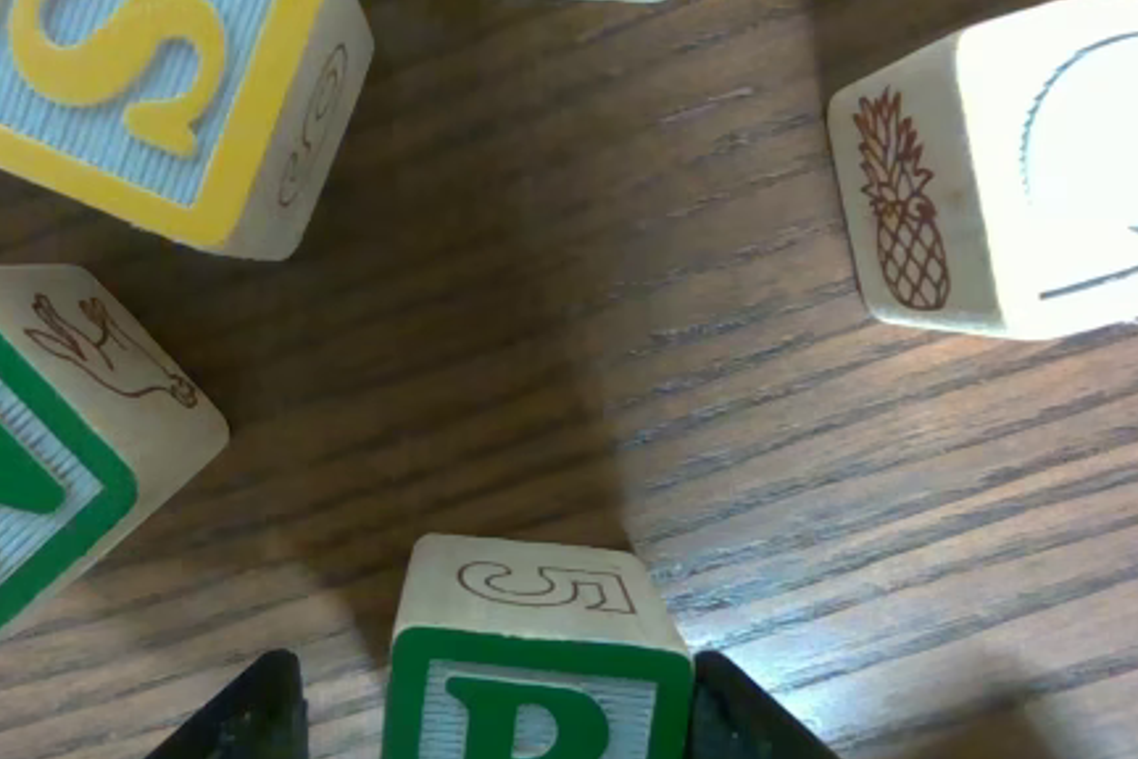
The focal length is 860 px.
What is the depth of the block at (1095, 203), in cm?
8.0
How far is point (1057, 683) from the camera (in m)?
0.12
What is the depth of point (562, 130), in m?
0.11
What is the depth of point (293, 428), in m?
0.11
